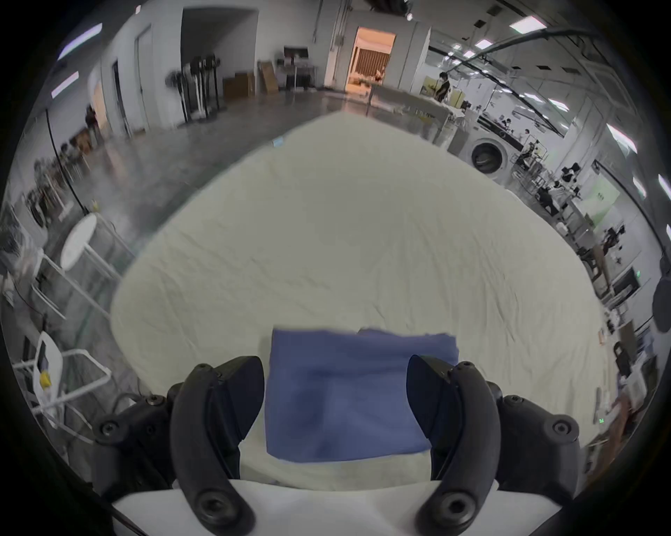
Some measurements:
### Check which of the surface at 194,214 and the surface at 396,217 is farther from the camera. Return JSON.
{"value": "surface at 396,217"}

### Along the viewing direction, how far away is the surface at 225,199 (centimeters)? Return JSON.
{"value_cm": 34.5}

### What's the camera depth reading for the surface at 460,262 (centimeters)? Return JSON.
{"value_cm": 37.1}

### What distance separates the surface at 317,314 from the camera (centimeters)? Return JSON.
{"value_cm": 26.1}

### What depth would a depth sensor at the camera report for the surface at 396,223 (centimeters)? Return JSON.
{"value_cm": 39.6}

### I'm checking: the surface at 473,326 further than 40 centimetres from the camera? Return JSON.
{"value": false}

